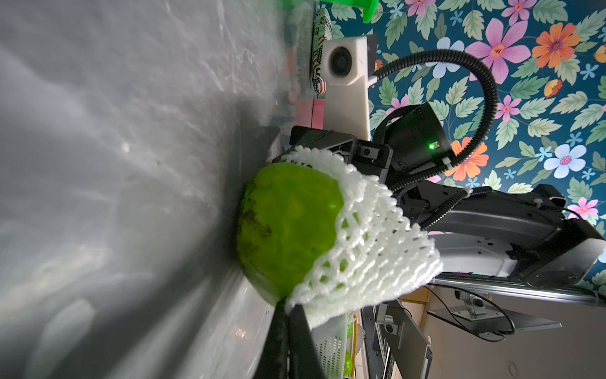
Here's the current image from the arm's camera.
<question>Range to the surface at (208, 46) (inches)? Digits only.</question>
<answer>3.2</answer>
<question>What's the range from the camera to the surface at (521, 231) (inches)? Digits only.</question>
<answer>11.1</answer>
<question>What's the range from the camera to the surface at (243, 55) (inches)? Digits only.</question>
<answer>4.4</answer>
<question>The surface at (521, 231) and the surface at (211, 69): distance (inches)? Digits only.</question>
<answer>15.8</answer>
